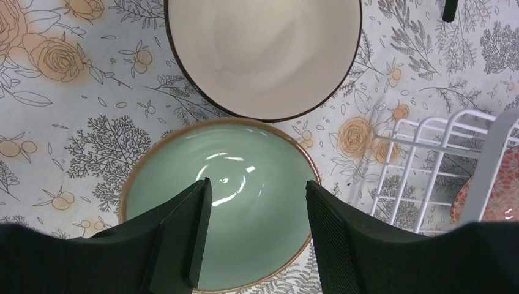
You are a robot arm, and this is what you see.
forward gap from the gripper tips along the gripper's pointing direction to the mint green bowl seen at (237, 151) - 1.2 inches.
required lateral move for the mint green bowl - Left.
